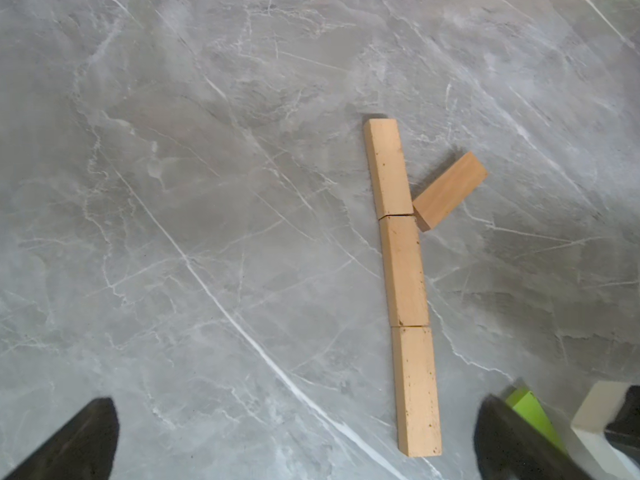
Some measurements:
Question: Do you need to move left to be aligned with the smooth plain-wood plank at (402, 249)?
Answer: no

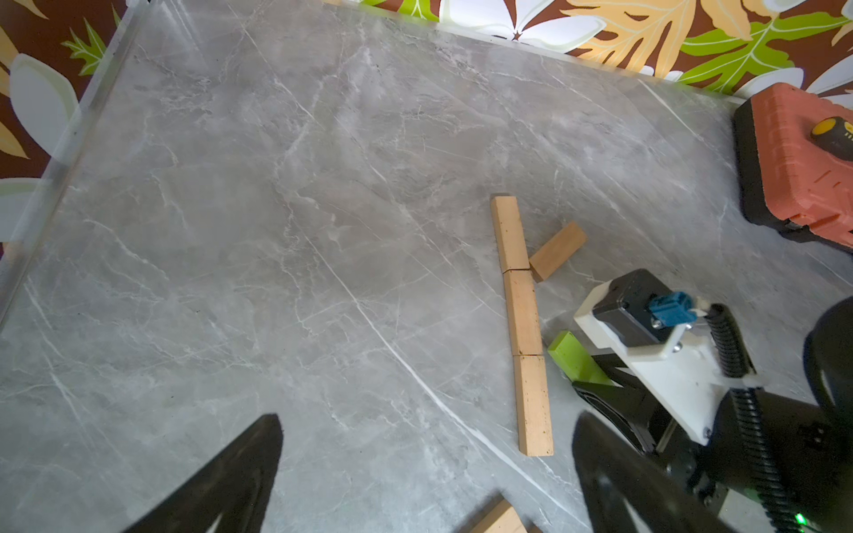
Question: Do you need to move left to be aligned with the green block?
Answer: no

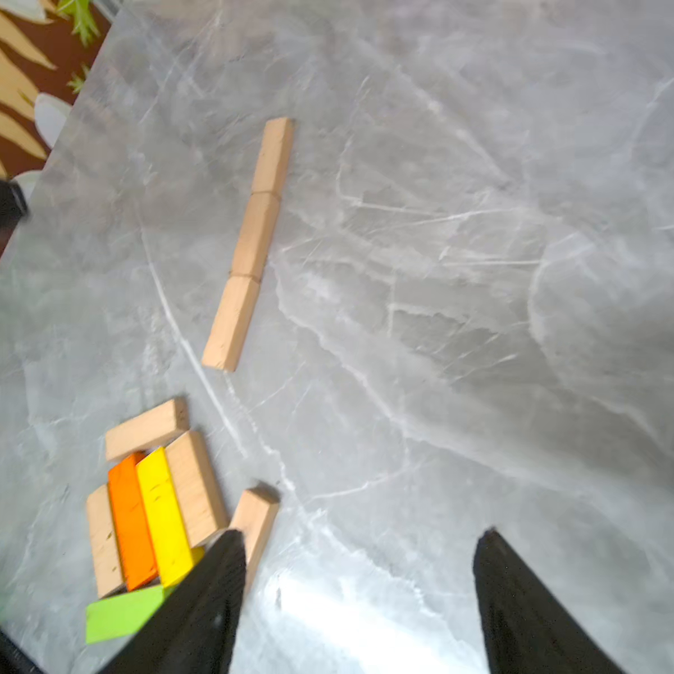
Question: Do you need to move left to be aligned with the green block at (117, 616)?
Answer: yes

